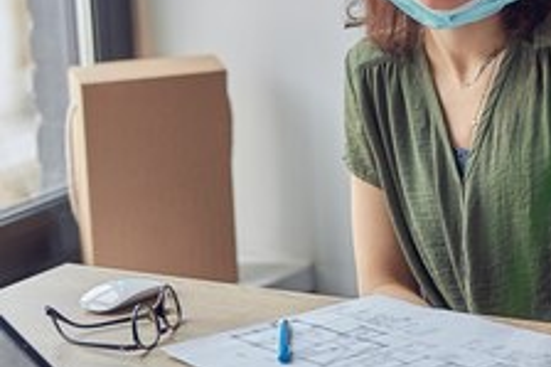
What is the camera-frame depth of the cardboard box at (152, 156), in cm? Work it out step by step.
Edge pixels: (156, 58), (156, 276)
Actual span across the line of sight ≈ 33.1 cm
Span in the image = 276 - 58 = 218 px
Focal length ≈ 2310 px
Distance from the camera = focal length · actual span / span in the image = 2310 · 33.1 / 218 = 350.7 cm
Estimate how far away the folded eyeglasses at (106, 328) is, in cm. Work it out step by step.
Edge pixels: (57, 334), (182, 310)
Actual span across the line of sight ≈ 13.1 cm
Span in the image = √((182 - 57)² + (334 - 310)²) = 127 px
Distance from the camera = focal length · actual span / span in the image = 2310 · 13.1 / 127 = 238.3 cm
